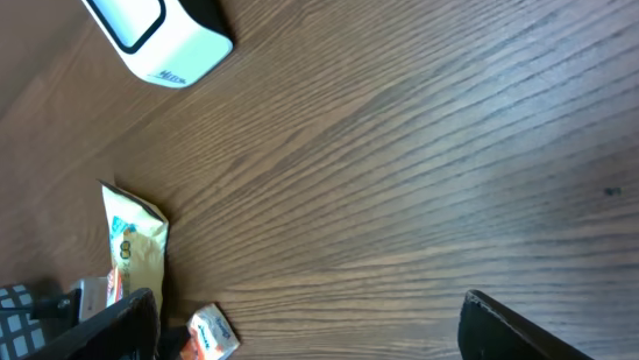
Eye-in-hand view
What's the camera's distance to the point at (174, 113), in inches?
16 in.
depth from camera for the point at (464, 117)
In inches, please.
10 in.
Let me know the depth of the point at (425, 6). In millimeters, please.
254 mm.
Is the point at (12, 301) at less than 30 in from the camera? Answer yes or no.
Yes.
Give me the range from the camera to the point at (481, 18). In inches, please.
9 in.
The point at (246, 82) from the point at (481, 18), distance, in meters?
0.20 m.
